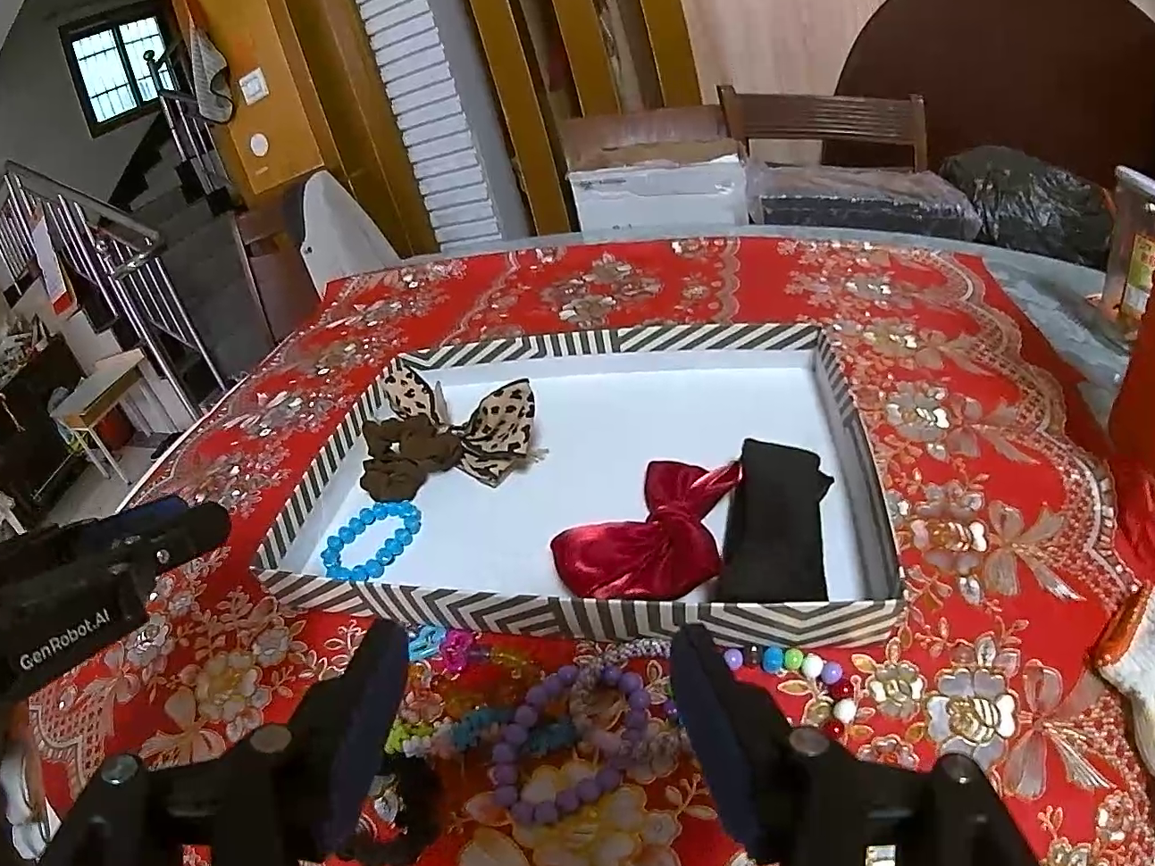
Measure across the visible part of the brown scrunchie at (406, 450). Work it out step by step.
Physical size ≈ 6.3 cm
Opposite edges: (366, 459), (461, 455)
Size in the image = √((461 - 366)² + (459 - 455)²) = 95 px
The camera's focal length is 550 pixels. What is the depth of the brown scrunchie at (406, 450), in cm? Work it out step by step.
Distance = focal length · physical size / size in the image = 550 · 6.3 / 95 = 36.5 cm
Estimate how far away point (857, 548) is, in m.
0.238
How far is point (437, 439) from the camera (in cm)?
33.7
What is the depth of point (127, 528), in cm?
17.7
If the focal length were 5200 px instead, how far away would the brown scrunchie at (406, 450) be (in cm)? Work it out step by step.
Distance = focal length · physical size / size in the image = 5200 · 6.3 / 95 = 344.8 cm
